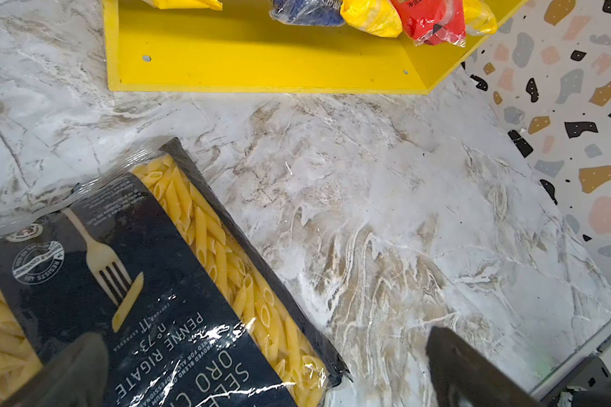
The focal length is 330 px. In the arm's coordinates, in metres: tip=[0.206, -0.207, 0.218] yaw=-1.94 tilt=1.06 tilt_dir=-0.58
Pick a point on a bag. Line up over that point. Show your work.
Bag: pixel (137, 265)
Where the gripper would land: (180, 374)
Offset right in the picture: about -0.040 m
Offset up in the picture: about 0.064 m
Picture right, in the arm's axes = (cos(yaw), sin(yaw)) = (cos(-1.94), sin(-1.94)) = (-0.361, -0.933)
Picture up, in the arm's axes = (-sin(yaw), cos(yaw)) = (0.933, -0.361)
Move = offset right * picture right + offset up * picture up = -0.040 * (-0.361, -0.933) + 0.064 * (0.933, -0.361) = (0.074, 0.014) m
Goal = tip + move = (0.206, -0.207) + (0.074, 0.014) = (0.280, -0.193) m
Distance to move = sqrt(0.074^2 + 0.014^2) = 0.075 m
Lined up before moving (within 0.02 m)? 0.075 >= 0.02, so no
